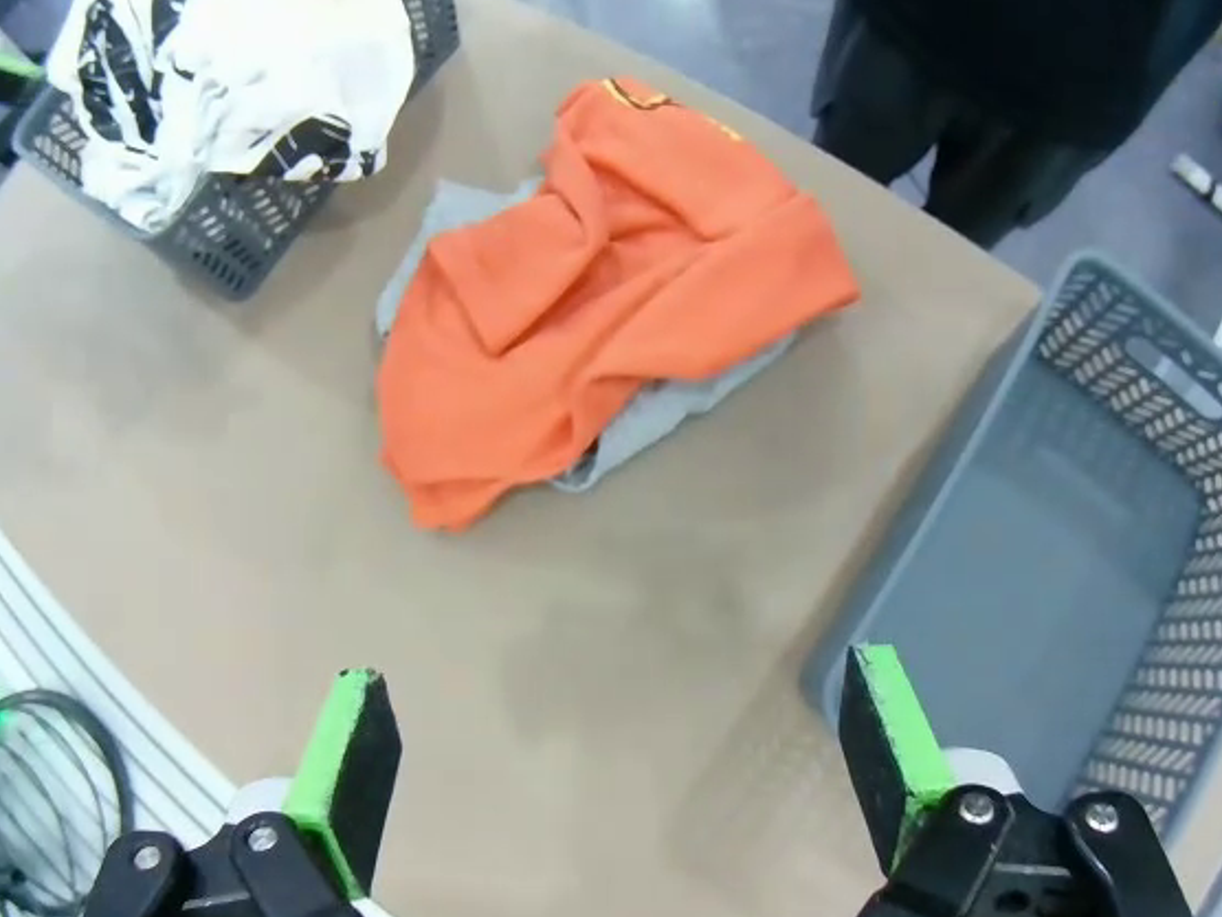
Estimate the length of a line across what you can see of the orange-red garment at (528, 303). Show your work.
True size: about 27.5 cm
Endpoints: (376, 392), (769, 163)
Size in pixels = sqrt((769 - 376)^2 + (392 - 163)^2) = 455 px
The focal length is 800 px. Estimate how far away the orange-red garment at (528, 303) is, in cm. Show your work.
Distance from the camera = focal length * true size / size in pixels = 800 * 27.5 / 455 = 48.4 cm
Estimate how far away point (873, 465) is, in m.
0.496
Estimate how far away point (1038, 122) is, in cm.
64.5
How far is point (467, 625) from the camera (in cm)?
47.6
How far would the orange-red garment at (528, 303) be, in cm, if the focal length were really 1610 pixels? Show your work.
Distance from the camera = focal length * true size / size in pixels = 1610 * 27.5 / 455 = 97.3 cm
